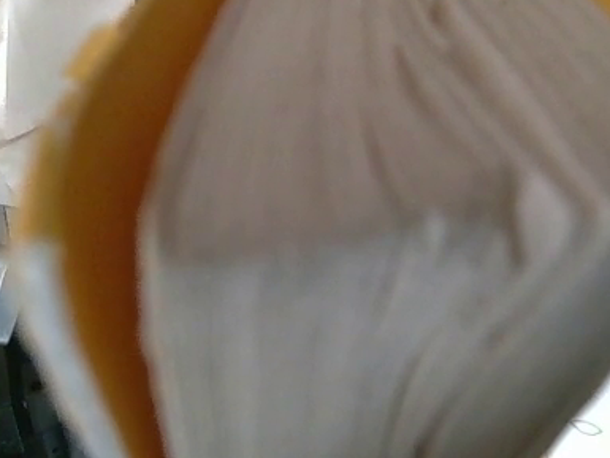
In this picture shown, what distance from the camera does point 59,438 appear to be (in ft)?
0.827

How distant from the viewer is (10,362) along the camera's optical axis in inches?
9.90

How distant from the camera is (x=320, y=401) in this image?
55mm

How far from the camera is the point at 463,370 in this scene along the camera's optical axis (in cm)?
5.7

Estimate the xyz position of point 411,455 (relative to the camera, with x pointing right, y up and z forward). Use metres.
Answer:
(0.010, -0.021, 0.057)

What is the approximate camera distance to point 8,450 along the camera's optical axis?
0.779 ft

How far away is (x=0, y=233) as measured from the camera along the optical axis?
22.9cm

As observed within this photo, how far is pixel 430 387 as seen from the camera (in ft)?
0.184

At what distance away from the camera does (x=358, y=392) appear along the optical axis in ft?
0.180
